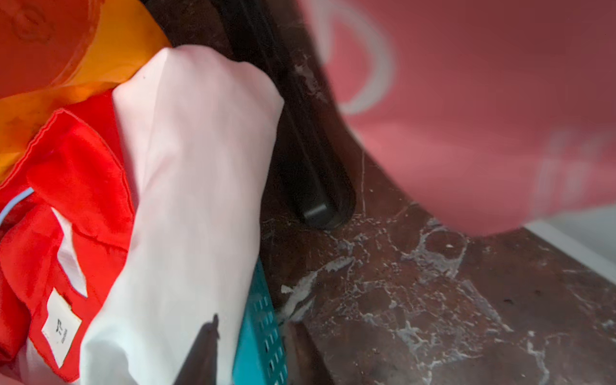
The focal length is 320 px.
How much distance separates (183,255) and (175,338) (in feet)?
0.108

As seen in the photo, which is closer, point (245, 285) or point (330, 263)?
point (245, 285)

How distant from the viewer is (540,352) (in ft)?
0.687

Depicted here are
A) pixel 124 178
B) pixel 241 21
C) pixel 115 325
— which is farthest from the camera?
pixel 241 21

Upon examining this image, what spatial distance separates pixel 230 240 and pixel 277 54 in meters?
0.145

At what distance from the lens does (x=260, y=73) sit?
6.17 inches

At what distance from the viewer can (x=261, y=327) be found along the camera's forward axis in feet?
0.573

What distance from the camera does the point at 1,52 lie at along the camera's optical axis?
8.8 centimetres

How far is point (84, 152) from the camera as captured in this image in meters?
0.158

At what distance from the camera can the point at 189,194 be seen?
5.19 inches

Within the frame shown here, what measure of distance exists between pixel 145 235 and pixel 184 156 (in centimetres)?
3.4

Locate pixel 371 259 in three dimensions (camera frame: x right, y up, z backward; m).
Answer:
(0.040, -0.041, -0.238)

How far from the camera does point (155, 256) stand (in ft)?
0.416

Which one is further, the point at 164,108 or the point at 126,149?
the point at 126,149

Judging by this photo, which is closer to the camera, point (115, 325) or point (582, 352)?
point (115, 325)

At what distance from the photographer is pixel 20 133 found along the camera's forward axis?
142mm

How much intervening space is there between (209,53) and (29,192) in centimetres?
15.2

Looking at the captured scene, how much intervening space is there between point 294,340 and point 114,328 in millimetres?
83

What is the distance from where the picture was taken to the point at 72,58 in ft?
0.361

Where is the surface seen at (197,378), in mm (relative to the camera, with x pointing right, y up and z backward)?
(-25, -38, -74)

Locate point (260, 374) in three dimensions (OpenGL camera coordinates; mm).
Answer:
(-22, -72, -146)

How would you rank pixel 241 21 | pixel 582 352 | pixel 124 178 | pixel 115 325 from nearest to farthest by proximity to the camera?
pixel 115 325
pixel 124 178
pixel 582 352
pixel 241 21

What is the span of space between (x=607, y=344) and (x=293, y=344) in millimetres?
191
